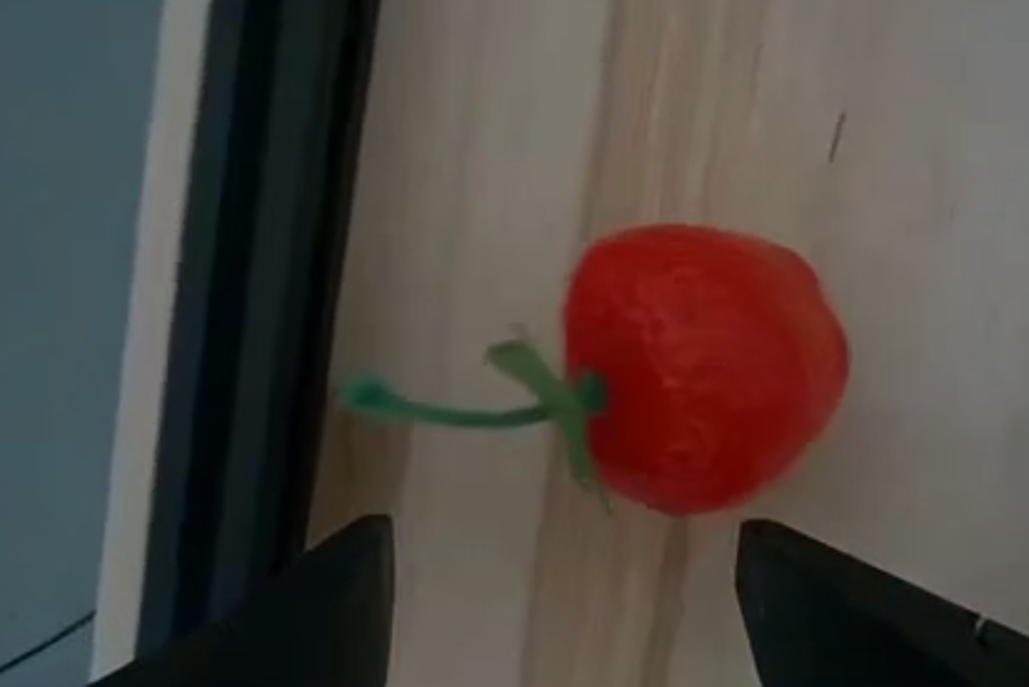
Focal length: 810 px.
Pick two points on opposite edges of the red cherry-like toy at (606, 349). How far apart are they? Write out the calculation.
Actual size ≈ 3.4 cm
Edge pixels: (569, 463), (647, 226)
Size in pixels = √((647 - 569)² + (463 - 226)²) = 250 px
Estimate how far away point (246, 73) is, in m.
0.126
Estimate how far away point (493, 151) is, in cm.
13.4
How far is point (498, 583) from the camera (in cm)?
14.0
